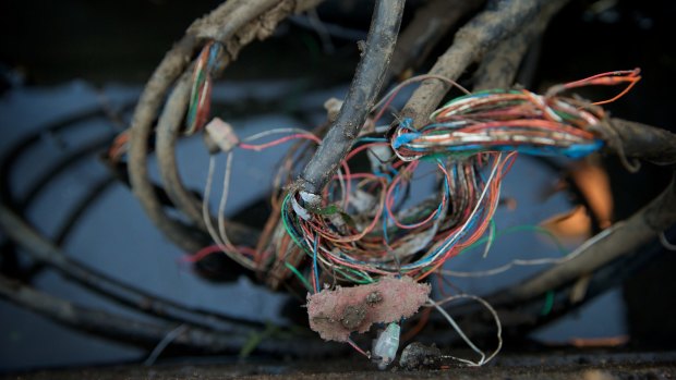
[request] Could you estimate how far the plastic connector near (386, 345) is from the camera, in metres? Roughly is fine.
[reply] 0.39 m, roughly.
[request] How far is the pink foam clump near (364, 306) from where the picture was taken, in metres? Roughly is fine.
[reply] Roughly 0.38 m from the viewpoint.
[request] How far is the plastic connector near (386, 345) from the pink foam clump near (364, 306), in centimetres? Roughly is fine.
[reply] Estimated: 2 cm.
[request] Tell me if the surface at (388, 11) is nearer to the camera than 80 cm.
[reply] yes
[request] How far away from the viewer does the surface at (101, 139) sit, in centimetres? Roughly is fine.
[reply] Approximately 56 cm.
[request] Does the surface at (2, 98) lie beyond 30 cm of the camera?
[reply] yes
